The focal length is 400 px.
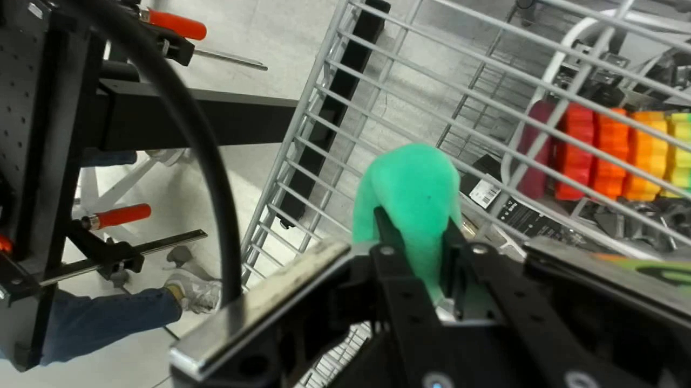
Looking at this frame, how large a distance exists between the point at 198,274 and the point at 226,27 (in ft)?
2.715

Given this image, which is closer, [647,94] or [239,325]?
[239,325]

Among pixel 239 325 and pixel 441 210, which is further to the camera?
pixel 441 210

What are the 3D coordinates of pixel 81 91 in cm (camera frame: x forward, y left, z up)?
(34.7, 23.1, 9.1)

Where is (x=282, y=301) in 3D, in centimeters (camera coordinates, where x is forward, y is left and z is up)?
(10.2, 1.6, -2.7)

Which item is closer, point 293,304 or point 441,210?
point 293,304

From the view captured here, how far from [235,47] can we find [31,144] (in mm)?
912

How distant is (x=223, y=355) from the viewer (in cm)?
8.4

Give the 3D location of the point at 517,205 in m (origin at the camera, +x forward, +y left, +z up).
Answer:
(0.668, -0.290, -0.016)

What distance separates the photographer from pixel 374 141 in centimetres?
103.7

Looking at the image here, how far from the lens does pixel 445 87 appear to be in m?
0.929

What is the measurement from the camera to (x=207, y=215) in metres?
1.331

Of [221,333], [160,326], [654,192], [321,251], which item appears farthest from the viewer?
[160,326]

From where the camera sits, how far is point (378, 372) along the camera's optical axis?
8.4 cm

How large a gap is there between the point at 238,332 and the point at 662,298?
106 millimetres

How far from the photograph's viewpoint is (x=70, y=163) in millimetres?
372

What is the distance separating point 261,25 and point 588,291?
46.73 inches

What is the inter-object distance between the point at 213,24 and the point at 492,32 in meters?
0.813

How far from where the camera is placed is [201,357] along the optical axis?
0.082 m

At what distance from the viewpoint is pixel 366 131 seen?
3.419ft

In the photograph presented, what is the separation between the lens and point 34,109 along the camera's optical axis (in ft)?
1.152

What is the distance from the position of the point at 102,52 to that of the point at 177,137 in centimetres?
22.2

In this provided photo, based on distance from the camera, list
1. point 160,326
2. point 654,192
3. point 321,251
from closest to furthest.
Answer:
1. point 321,251
2. point 654,192
3. point 160,326
